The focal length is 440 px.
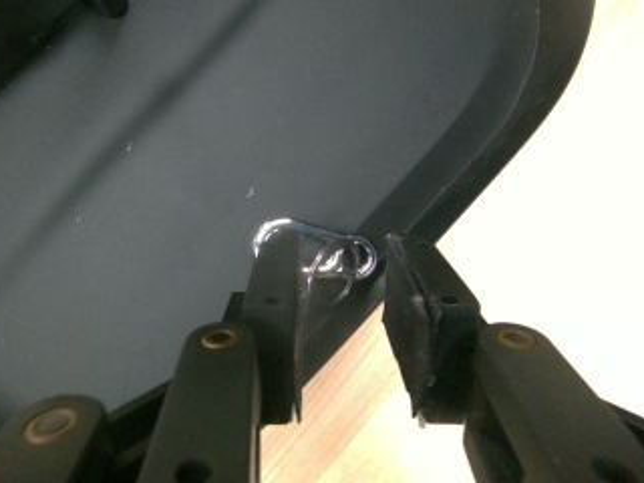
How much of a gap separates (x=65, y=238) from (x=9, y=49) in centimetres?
6.9

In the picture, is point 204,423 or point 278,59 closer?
point 204,423

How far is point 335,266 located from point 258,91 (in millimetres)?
74

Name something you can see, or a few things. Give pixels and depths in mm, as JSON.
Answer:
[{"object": "tray floor", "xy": [125, 159], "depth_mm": 160}, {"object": "clip", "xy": [323, 256], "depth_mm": 171}]

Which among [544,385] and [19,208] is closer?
[544,385]

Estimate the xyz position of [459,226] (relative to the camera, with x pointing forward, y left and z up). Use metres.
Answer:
(0.186, -0.057, 0.006)

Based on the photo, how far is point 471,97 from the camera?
0.185 m

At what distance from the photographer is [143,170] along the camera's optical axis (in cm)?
16.2

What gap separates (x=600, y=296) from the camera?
200 mm

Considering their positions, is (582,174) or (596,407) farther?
(582,174)

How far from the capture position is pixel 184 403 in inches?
2.25

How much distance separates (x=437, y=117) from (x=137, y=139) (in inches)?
4.69

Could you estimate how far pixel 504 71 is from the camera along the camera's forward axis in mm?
187

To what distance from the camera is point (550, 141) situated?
0.630 ft

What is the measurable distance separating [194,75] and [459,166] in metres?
0.112

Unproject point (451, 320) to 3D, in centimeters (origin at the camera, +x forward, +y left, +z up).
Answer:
(7.6, -2.2, -1.4)

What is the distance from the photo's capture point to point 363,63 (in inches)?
6.90

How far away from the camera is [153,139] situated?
0.530 ft
